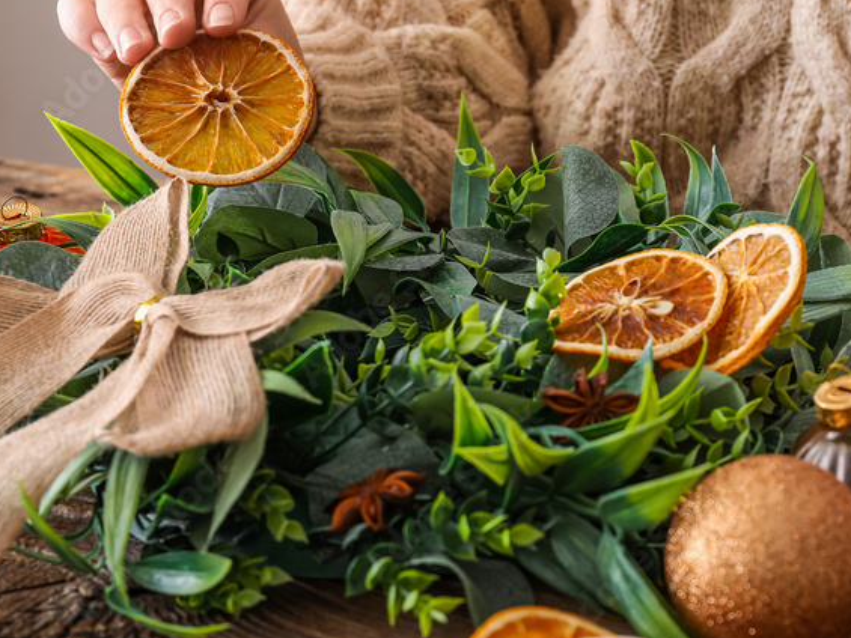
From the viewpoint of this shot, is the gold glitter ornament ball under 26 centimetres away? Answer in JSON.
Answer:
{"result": false}
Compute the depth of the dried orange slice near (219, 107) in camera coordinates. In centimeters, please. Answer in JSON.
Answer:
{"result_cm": 58.4}
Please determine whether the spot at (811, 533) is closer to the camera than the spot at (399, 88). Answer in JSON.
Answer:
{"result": true}
